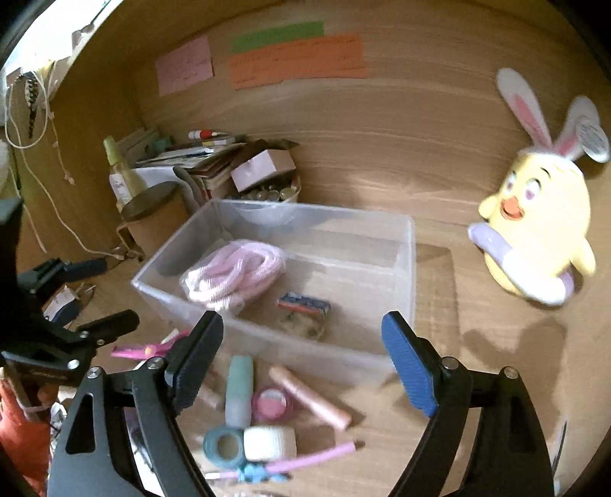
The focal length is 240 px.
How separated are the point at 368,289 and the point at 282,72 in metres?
0.31

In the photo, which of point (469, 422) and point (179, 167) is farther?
point (179, 167)

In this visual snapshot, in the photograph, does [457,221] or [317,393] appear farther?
[457,221]

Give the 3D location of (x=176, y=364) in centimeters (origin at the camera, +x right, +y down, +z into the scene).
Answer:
(-4.4, 3.9, 6.8)

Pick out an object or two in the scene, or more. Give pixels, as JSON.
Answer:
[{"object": "clear bin", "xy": [405, 267]}]

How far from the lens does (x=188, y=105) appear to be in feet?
1.10

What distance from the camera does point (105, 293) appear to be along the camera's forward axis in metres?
0.30

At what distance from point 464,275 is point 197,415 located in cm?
33.8

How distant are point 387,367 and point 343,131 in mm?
296

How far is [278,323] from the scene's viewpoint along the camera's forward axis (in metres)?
0.24

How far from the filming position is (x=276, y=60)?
0.25m

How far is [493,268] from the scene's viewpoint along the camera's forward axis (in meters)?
0.21

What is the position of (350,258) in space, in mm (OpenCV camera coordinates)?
(62, 5, 289)

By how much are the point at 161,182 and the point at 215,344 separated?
291mm

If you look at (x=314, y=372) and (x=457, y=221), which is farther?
(x=457, y=221)

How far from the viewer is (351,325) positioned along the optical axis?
0.23 m

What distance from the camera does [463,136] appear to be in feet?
0.75

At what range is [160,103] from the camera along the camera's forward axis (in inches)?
13.60
